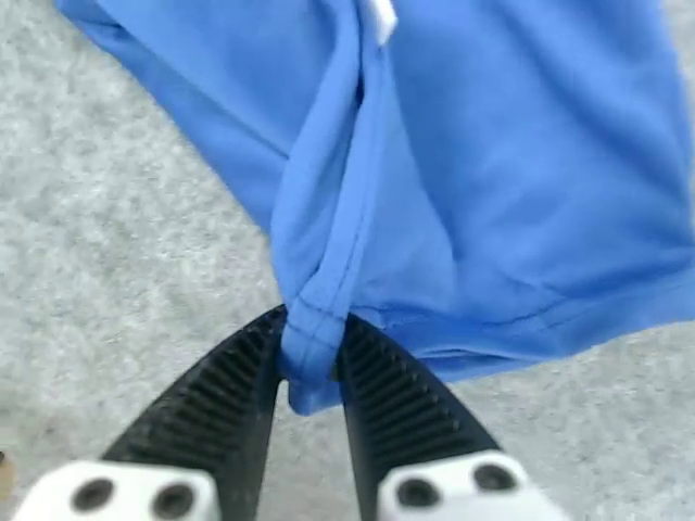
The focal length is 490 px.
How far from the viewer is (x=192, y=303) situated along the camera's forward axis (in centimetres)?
18.8

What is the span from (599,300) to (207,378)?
0.129 meters

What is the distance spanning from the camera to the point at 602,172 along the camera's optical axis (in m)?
0.147

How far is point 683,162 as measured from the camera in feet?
0.471

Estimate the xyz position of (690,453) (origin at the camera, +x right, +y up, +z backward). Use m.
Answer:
(0.164, -0.094, -0.230)

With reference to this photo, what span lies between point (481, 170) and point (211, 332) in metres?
0.118

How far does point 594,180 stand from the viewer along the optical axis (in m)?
0.148

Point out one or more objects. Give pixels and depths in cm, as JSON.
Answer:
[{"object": "blue shirt", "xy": [489, 185], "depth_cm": 15.1}]

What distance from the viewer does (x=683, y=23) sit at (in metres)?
0.149

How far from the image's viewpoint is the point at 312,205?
13.3 cm

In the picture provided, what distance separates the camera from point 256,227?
174 millimetres

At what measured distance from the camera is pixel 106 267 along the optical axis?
0.594 feet

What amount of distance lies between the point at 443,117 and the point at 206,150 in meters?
0.072

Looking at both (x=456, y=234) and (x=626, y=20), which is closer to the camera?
(x=626, y=20)

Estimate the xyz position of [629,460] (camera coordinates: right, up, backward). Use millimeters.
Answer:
(134, -97, -230)

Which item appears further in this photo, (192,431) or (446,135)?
(446,135)

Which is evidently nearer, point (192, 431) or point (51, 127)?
point (192, 431)

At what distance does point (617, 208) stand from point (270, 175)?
0.348 feet
